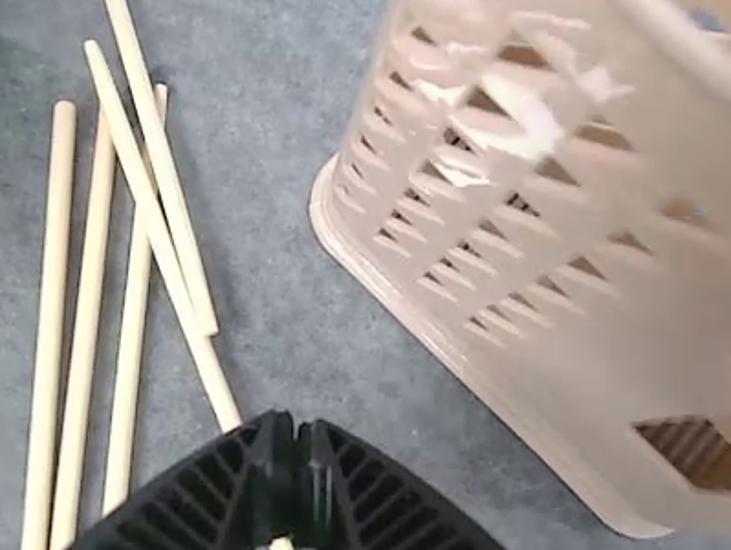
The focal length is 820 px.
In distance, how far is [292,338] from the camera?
0.767 feet

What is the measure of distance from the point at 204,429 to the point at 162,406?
13 millimetres

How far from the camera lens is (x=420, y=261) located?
20.2 cm

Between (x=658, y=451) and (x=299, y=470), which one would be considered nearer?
(x=299, y=470)

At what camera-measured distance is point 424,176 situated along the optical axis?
166mm

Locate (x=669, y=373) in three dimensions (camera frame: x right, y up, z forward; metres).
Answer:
(0.055, -0.018, 0.151)

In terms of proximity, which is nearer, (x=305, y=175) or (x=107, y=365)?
(x=107, y=365)

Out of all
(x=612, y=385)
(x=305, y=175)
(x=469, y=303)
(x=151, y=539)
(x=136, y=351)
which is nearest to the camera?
(x=151, y=539)

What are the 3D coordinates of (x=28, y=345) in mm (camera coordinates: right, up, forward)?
(-90, -19, 221)

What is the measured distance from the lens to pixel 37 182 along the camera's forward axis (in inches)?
9.11

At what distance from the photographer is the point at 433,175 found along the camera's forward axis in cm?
16.3

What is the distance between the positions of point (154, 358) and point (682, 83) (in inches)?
6.57

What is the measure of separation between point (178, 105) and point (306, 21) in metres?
0.048

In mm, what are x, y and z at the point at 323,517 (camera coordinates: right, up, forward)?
(-6, -35, 118)

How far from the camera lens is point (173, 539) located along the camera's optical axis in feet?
0.326

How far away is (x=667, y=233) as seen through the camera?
0.120 meters

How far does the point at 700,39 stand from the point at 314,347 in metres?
0.160

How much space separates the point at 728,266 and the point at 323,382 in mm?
137

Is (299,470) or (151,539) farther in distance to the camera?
(299,470)

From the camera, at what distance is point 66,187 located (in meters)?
0.231

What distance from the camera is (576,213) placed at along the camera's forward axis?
0.441 feet

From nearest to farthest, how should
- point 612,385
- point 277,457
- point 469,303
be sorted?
point 277,457
point 612,385
point 469,303
